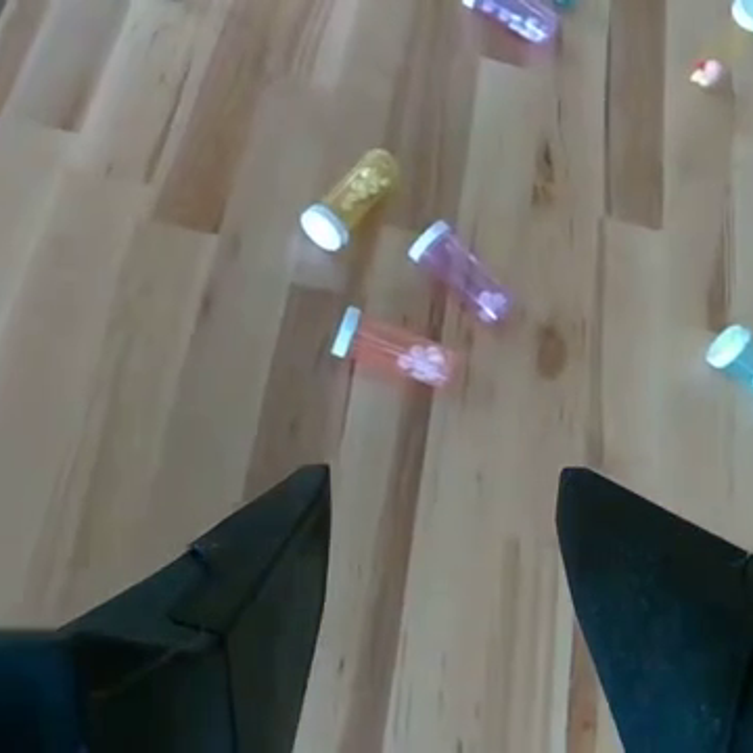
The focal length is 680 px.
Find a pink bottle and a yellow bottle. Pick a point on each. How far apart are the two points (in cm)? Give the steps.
Pink bottle: at (459, 272), depth ≈ 38.8 cm
Yellow bottle: at (348, 199), depth ≈ 38.7 cm
Difference in the image plane ≈ 7.6 cm
Depth difference = 38.8 - 38.7 = 0.1 cm
Straight-line distance = sqrt(difference in the image plane^2 + depth difference^2) = sqrt(7.6^2 + 0.1^2) = 7.6 cm
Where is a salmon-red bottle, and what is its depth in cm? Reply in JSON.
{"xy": [392, 350], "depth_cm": 37.0}
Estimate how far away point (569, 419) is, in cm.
37.7
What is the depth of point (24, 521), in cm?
31.4
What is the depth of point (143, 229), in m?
0.367
